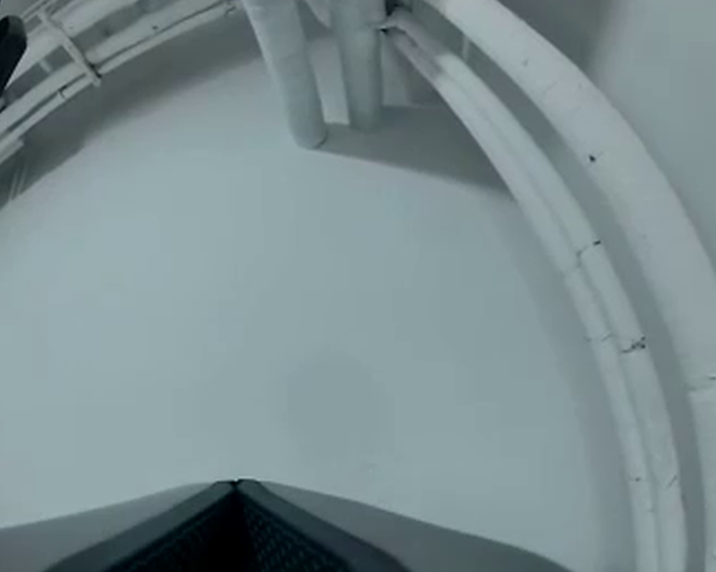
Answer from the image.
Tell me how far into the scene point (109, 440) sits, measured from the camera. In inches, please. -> around 29.6 in
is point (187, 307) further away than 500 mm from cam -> yes
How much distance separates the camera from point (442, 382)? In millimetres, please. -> around 810 mm
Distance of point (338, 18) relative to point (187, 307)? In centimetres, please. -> around 91.6 cm
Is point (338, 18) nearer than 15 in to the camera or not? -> no
